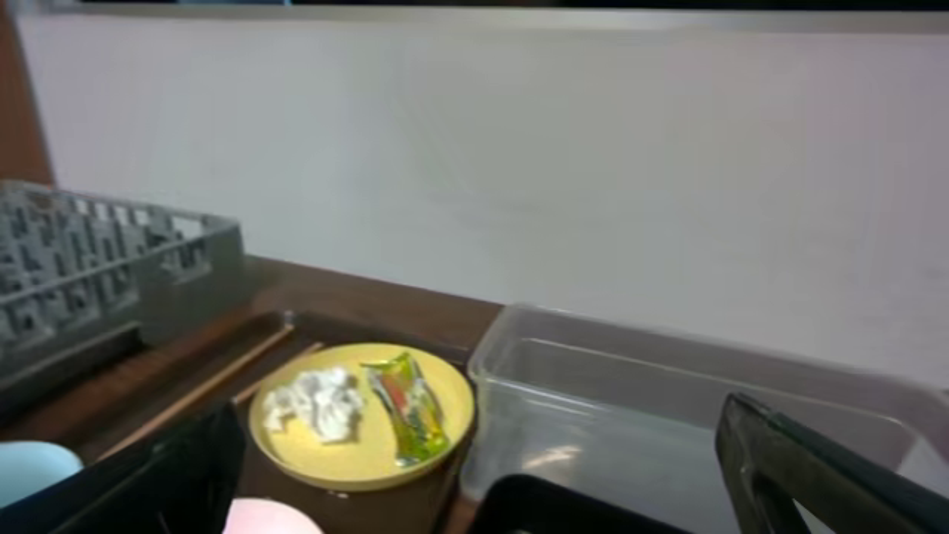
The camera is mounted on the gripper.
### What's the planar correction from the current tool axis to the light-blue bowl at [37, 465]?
left: 27.3 cm / down: 16.8 cm

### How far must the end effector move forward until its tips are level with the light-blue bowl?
14.7 cm

